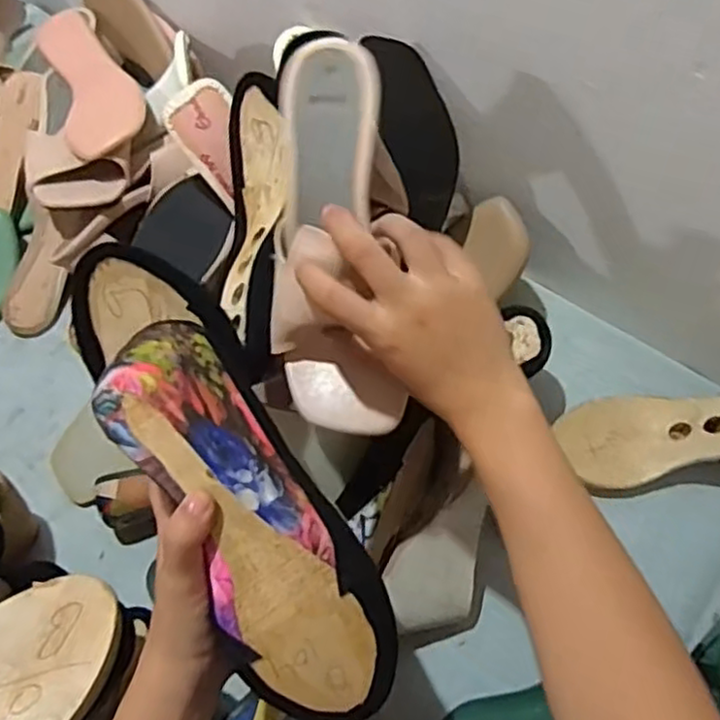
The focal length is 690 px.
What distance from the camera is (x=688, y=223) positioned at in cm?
50.7

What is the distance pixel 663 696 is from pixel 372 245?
0.25 meters

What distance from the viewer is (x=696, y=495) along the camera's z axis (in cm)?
58.2

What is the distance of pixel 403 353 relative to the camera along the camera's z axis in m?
0.37

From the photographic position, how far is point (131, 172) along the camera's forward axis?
699mm

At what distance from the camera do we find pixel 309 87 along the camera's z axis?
17.19 inches

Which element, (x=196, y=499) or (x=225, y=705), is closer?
(x=196, y=499)

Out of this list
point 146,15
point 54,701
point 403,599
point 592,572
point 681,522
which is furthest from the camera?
point 146,15

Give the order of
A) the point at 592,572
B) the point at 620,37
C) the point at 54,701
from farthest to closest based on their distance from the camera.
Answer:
the point at 620,37 > the point at 54,701 > the point at 592,572

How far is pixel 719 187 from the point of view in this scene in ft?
1.53

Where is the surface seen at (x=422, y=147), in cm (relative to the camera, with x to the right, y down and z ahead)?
(5.4, -17.1, 56.1)

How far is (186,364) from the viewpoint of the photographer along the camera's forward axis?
0.36 metres

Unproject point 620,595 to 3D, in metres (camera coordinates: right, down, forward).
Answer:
(0.121, 0.109, 0.308)

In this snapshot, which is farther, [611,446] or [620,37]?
[611,446]

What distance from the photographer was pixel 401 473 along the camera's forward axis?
51.4 cm

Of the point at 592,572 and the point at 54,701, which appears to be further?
the point at 54,701

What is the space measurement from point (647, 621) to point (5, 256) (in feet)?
2.21

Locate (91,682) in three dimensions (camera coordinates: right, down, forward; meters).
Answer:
(-0.134, 0.165, 0.363)

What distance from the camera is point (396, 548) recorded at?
535 mm

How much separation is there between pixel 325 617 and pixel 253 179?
34.5cm

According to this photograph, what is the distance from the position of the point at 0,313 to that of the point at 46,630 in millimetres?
434

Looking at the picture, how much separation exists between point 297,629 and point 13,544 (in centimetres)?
34.6

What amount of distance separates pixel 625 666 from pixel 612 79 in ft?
1.21
